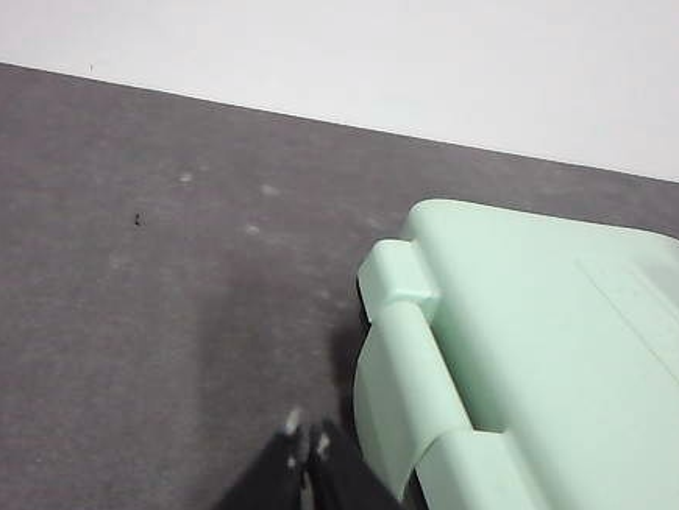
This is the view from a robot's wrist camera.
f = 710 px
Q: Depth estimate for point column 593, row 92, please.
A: 75.6 cm
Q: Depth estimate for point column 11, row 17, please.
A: 62.5 cm
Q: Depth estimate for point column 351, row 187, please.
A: 58.0 cm
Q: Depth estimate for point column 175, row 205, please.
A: 47.5 cm
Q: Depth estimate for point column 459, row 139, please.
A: 75.9 cm
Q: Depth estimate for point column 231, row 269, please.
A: 42.1 cm
